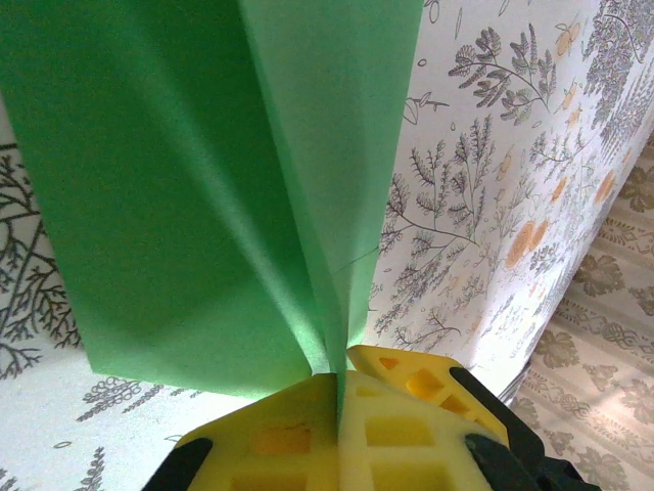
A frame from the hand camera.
- Report the depth value at the surface at x=465, y=335. Use a full sentence.
- From where the picture was taken, the surface at x=465, y=335 is about 29.3 cm away.
- Camera-to-surface at x=221, y=58 range? Use a full sentence.
- The range from the camera to the surface at x=221, y=58 is 7.5 cm.
- Tell me if the green paper near x=195, y=195 is nearer to the camera than 4 cm.
- No
- How far off is the surface at x=521, y=240 from whoever took this picture? Use a full sentence.
- Relative to the camera, the surface at x=521, y=240 sits at a depth of 28.9 cm.
- Is the surface at x=184, y=80 farther from the camera than the surface at x=577, y=23, or is it the other way around? Use a full sentence.
- Between the surface at x=184, y=80 and the surface at x=577, y=23, the one lying at greater depth is the surface at x=577, y=23.
- Where along the depth axis is the surface at x=341, y=84, counting from the camera? Use a full sentence.
- The distance from the camera to the surface at x=341, y=84 comes out to 10.1 cm.
- The surface at x=108, y=264: more than 6 cm from the lens or not?
- Yes
